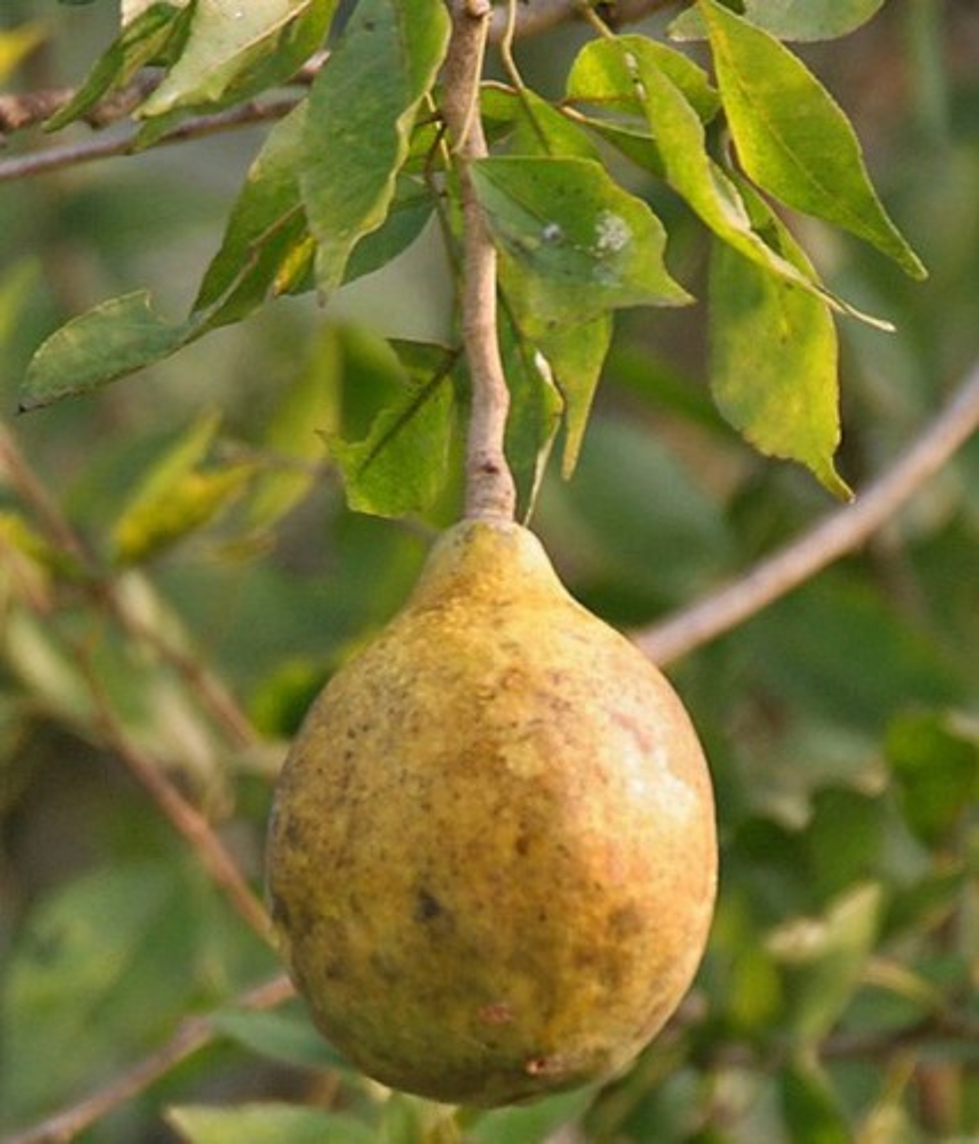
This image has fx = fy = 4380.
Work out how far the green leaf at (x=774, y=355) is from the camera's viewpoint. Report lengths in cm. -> 83.6
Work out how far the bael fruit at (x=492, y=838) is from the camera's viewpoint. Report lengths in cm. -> 74.4
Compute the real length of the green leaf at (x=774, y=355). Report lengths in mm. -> 58
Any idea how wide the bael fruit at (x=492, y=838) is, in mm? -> 76
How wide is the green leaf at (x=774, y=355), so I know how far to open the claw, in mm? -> 25
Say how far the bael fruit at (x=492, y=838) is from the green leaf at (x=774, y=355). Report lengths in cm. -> 13.7
